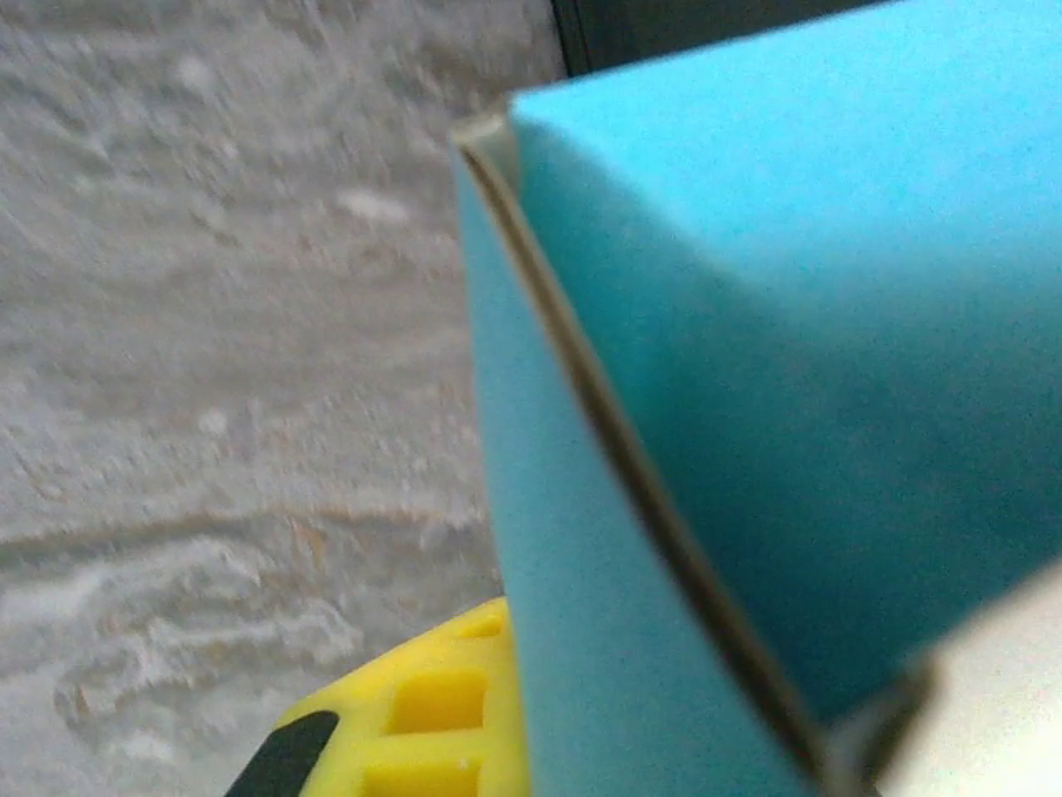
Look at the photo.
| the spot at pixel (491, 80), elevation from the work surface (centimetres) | 0 |
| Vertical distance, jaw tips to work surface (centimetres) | 16 |
